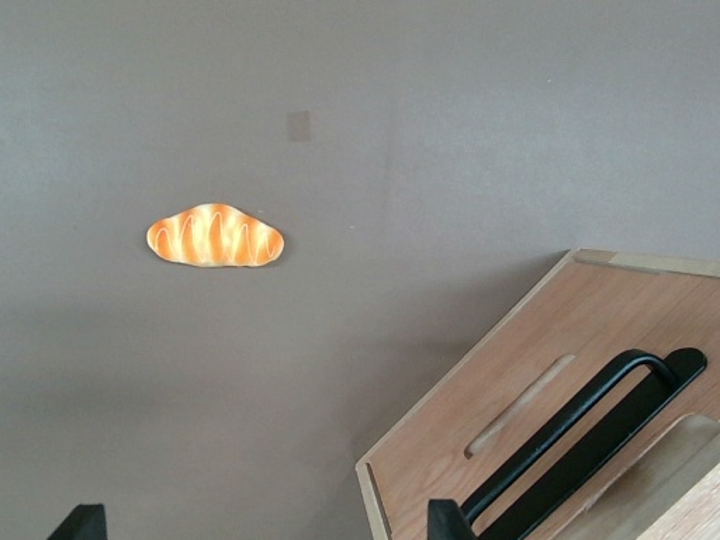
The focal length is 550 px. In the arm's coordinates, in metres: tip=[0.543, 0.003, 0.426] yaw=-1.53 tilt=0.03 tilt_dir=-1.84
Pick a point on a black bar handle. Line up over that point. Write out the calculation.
Black bar handle: pixel (591, 436)
Where the gripper would land: (280, 290)
Error right in the picture ≈ 0.204 m
Error up in the picture ≈ -0.064 m
Picture right, in the arm's axes = (cos(yaw), sin(yaw)) = (cos(-1.53), sin(-1.53)) = (0.041, -0.999)
Picture up, in the arm's axes = (-sin(yaw), cos(yaw)) = (0.999, 0.041)
Move = error right × picture right + error up × picture up = 0.204 × (0.041, -0.999) + (-0.064) × (0.999, 0.041) = (-0.056, -0.206) m
Goal = tip + move = (0.543, 0.003) + (-0.056, -0.206) = (0.487, -0.203) m
Distance to move = √((-0.056)² + (-0.206)²) = 0.213 m
Lined up to begin with (within 0.02 m)? 0.213 ≥ 0.02, so no
